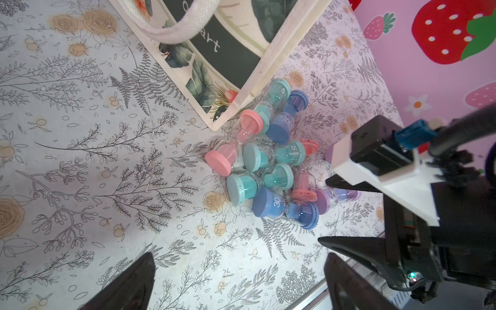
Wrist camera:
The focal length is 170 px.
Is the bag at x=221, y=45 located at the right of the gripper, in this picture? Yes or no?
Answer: No
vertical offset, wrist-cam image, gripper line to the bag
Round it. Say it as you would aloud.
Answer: Eleven centimetres up
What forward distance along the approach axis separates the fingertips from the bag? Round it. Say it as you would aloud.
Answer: Sixteen centimetres
